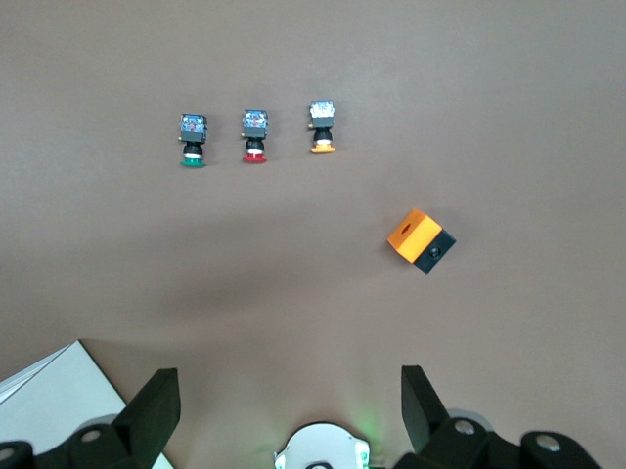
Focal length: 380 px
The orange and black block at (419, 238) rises 7.7 cm from the table.
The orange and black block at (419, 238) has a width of 8.7 cm.
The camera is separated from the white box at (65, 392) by 59.7 cm.
